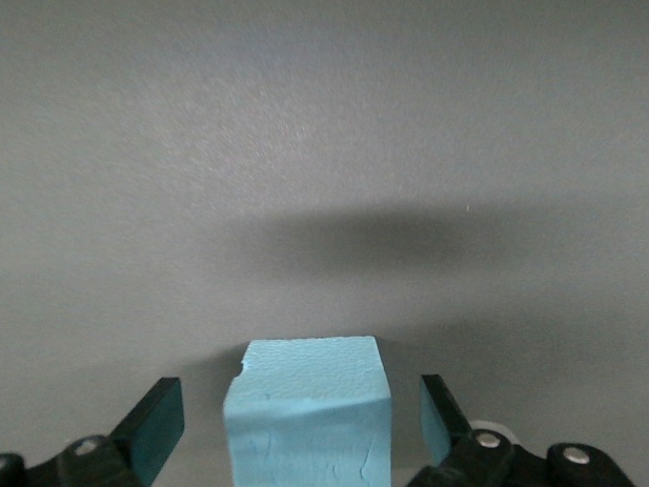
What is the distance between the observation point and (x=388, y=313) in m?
0.18

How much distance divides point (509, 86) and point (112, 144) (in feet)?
0.57

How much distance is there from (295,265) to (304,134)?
57 millimetres

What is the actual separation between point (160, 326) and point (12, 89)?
0.12 meters

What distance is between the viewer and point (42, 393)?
192 mm

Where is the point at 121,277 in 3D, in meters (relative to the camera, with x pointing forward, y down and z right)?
(0.184, 0.015, -0.092)

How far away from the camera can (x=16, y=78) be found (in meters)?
0.17

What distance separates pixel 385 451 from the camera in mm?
136

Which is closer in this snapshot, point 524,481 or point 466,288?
point 524,481

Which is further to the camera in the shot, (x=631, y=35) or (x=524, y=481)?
(x=631, y=35)

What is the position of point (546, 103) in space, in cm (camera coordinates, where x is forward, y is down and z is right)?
(17.3, -6.0, 9.5)

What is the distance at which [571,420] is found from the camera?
19.1cm

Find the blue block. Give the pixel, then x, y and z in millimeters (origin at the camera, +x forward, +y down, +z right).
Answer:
[309,418], at (134, 58, -5)

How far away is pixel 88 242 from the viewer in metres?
0.18

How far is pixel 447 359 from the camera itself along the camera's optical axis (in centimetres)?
18.8

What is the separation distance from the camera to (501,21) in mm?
169

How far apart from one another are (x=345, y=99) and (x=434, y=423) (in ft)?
0.42

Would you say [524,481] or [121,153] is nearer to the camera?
[524,481]
